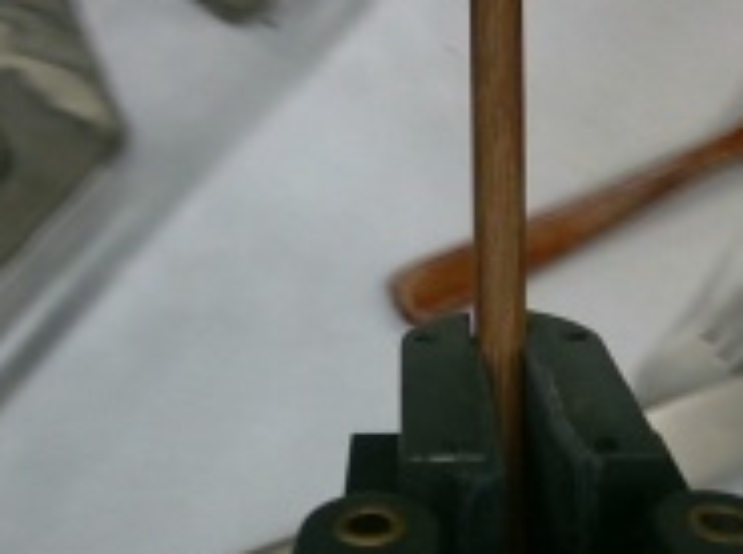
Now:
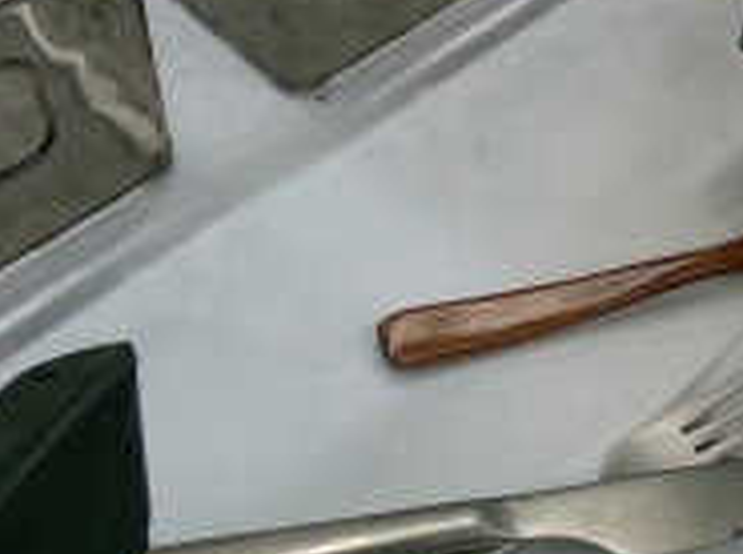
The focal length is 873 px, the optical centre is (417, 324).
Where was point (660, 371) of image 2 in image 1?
[674, 277]
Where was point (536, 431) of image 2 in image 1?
hidden
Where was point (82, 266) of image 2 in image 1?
[65, 272]
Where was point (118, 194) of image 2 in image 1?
[77, 183]
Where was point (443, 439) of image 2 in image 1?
hidden
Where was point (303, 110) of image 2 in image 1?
[254, 41]
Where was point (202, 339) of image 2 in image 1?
[212, 329]
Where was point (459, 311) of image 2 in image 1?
[468, 254]
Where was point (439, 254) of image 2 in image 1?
[433, 189]
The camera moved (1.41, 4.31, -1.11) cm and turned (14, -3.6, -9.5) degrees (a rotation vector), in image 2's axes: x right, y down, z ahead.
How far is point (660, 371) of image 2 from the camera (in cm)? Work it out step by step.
Match in image 1: (674, 277)
Lens distortion: small
With the camera's turn undone = (674, 277) rotated by (-14, 3.6, 9.5) degrees = (728, 543)
Shift in y = 543 - 371 = 172 px
Pixels from centre = 543 - 324 = 219 px
Depth = (focal length · move down - pixels from centre · move ahead) / shift = (873 · 4.31 - 219 · (-1.11)) / 172 = (3762.63 - (-243.09)) / 172 = 4005.72 / 172 = 23.3 cm
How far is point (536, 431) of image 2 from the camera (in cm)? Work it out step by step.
Match in image 1: hidden, so can't triangulate
Depth by eye ≈ 22.1 cm
